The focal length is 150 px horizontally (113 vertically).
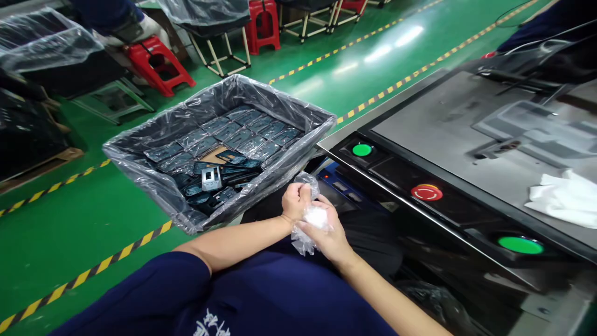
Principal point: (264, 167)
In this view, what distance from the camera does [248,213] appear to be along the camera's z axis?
46.5 cm

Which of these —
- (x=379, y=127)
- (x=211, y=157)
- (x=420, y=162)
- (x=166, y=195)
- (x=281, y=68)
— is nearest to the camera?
(x=420, y=162)

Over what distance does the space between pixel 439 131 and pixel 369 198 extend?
0.54 metres

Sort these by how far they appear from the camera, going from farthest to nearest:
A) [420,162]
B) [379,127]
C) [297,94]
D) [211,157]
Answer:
[297,94], [211,157], [379,127], [420,162]

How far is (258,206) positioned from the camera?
0.46 m

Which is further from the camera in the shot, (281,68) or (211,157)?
(281,68)

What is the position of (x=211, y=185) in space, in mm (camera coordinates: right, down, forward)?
(-181, 81, 497)

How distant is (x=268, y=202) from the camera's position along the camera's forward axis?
46.6cm

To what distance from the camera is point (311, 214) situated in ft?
0.93

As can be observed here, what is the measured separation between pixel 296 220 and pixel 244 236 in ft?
0.34

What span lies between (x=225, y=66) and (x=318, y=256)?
2210 millimetres

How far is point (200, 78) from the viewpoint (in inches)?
63.85

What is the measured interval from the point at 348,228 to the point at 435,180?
0.770ft

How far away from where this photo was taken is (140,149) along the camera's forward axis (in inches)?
22.37

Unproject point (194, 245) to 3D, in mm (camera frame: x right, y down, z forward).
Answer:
(-117, 174, 244)

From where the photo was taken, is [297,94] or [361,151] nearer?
[361,151]

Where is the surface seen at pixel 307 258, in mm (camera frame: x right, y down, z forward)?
(73, 211, 254)

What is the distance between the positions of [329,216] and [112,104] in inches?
91.40

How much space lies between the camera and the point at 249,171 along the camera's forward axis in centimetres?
55.8

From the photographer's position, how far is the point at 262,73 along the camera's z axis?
173.8 cm

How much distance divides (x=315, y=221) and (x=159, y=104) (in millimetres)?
2076

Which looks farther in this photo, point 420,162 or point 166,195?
point 166,195

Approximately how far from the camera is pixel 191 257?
0.23m
